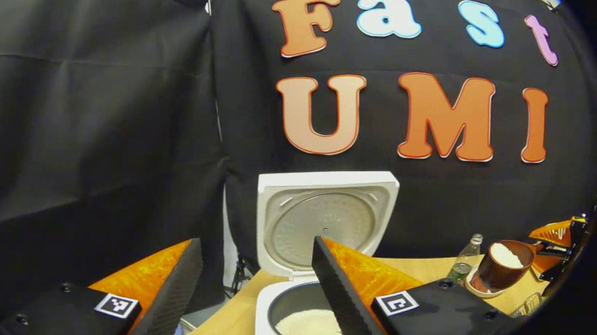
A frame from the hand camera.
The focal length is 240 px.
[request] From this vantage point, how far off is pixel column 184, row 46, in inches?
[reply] About 29.3 in.
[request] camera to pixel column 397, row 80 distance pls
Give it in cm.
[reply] About 66.9 cm.
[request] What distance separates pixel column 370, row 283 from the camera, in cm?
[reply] Depth: 9.6 cm.
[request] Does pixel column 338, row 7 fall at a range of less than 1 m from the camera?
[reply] Yes
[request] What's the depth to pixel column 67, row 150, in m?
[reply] Approximately 0.344 m.
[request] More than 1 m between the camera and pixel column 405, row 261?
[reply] No
